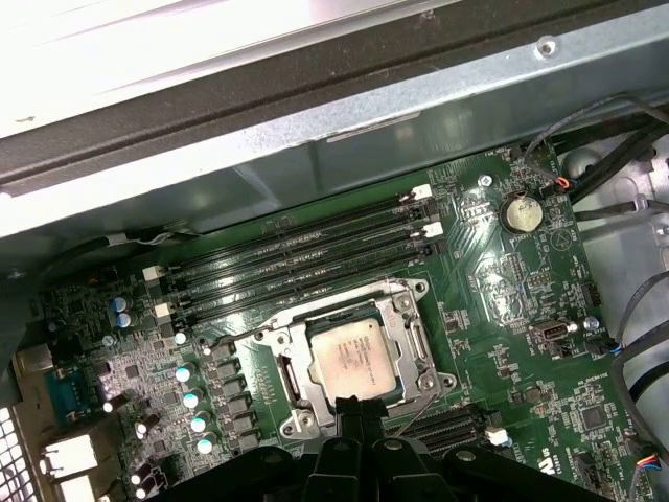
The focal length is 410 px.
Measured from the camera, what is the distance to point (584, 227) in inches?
9.80

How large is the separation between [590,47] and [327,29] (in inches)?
7.89

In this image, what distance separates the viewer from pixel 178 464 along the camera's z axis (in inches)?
9.14

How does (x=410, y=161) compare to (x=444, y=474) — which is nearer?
(x=444, y=474)

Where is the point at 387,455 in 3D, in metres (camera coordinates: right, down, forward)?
(0.014, 0.051, 0.106)

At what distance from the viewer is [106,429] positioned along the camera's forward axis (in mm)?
218

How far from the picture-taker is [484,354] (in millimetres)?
233

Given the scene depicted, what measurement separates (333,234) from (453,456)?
0.471 ft

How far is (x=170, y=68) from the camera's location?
9.83 inches

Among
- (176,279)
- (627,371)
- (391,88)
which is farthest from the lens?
(627,371)

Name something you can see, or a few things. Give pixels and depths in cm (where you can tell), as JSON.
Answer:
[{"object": "round coin battery", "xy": [520, 213], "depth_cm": 22.7}, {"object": "thin wire lever", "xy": [423, 408]}, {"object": "cpu cover", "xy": [410, 305], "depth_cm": 22.6}]

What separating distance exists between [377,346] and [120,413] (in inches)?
5.91

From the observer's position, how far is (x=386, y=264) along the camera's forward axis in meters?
0.230

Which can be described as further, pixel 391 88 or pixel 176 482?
pixel 176 482

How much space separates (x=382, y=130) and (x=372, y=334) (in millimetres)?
122

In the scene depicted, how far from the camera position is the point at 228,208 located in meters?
0.193

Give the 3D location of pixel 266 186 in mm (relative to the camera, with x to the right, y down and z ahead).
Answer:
(-28, -28, 167)

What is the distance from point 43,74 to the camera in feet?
0.816
